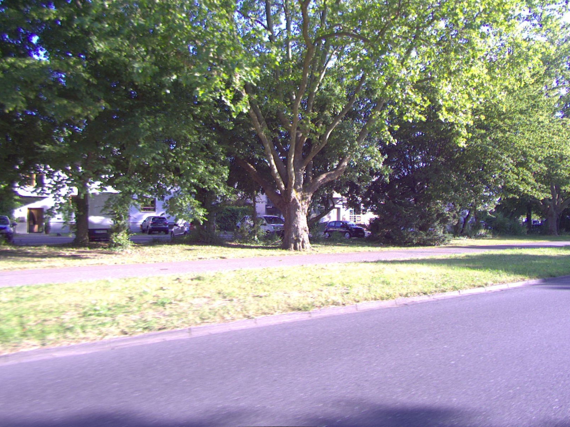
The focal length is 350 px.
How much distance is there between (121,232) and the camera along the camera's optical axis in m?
14.6

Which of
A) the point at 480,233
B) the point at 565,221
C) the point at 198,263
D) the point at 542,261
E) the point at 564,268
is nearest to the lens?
the point at 198,263

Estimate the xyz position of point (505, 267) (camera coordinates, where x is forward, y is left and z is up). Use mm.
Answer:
(10126, -6314, -1488)

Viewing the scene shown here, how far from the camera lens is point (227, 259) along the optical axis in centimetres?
1105

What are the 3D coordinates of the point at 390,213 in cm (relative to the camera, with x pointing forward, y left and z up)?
(2313, -695, -2)

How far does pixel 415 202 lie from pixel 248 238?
1118 centimetres

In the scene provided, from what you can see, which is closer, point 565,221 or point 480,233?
point 480,233

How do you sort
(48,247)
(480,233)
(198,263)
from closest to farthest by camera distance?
(198,263), (48,247), (480,233)

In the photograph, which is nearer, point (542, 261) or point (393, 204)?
point (542, 261)

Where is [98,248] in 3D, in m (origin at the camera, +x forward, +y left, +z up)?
(13.73, 7.38, -1.35)

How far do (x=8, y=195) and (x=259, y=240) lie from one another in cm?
1092

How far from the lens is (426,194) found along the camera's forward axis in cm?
2316

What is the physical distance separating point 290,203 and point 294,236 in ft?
5.22

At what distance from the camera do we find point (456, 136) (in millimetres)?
18915

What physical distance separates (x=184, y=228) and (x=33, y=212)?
752 inches

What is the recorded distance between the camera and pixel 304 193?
1768cm

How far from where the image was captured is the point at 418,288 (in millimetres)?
7367

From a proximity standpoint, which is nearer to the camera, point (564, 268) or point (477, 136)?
point (564, 268)

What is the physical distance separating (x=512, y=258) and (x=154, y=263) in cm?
1173

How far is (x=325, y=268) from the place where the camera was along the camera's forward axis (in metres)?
8.99

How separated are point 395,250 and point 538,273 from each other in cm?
577

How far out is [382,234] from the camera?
23.8m

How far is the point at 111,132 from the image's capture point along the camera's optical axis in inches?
451
